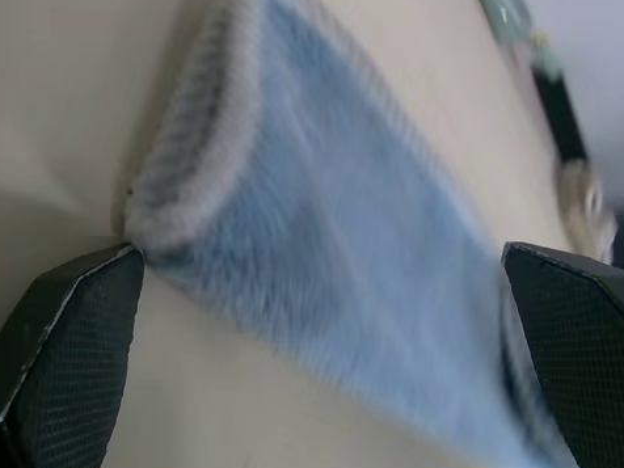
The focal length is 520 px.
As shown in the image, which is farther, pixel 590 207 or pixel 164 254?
pixel 590 207

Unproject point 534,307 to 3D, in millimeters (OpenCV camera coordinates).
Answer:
(39, 13, 95)

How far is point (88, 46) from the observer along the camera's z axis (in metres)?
0.094

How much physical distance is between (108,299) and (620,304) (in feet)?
0.236

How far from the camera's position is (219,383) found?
105 mm

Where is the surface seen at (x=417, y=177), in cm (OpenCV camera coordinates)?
(4.4, -2.4, 22.0)

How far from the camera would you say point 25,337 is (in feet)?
0.198

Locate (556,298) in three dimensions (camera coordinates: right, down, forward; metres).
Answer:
(0.039, 0.010, 0.087)

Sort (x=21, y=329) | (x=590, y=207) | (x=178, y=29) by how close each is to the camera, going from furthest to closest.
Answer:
(x=590, y=207) > (x=178, y=29) > (x=21, y=329)

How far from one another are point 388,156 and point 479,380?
0.346 feet

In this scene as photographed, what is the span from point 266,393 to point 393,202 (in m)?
0.101

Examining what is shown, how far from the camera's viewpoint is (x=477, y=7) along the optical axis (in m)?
0.555

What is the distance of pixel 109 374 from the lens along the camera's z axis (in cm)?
7.6

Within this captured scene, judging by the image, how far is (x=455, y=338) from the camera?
8.53 inches

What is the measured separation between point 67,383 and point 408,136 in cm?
18.4

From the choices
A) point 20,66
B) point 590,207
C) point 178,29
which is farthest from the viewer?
point 590,207

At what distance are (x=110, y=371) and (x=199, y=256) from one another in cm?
2.9

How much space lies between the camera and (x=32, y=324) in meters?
0.062

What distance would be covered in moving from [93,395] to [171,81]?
0.067 m

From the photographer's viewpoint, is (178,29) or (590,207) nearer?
(178,29)

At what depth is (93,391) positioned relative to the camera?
0.233 ft

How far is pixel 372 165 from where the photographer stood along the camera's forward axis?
18.5cm
